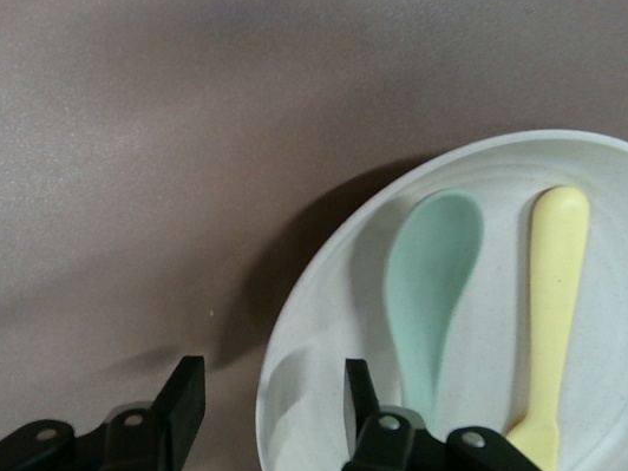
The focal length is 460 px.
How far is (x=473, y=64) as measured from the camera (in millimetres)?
166

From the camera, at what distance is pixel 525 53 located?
17.0cm

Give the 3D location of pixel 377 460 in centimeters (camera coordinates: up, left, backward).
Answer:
(-4.9, -1.4, -10.0)

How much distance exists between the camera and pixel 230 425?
183 millimetres

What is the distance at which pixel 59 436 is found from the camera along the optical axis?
0.107 meters

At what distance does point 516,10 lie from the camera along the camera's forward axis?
16.4 cm

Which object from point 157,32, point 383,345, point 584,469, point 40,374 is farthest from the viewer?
point 584,469

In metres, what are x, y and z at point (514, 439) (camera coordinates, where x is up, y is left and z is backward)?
(-0.093, -0.091, -0.211)

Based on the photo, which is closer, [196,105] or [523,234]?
[196,105]

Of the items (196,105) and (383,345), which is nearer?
(196,105)

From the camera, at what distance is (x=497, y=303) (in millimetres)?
194

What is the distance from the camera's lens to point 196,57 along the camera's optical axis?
143 mm

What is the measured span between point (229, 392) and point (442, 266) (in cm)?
9.5

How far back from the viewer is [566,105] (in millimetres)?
180

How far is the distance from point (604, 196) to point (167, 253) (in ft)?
0.557

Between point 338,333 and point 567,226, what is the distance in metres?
0.099

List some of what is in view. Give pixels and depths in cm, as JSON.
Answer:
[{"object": "fork", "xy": [558, 293], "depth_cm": 18.8}]

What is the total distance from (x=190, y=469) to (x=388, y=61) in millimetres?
174
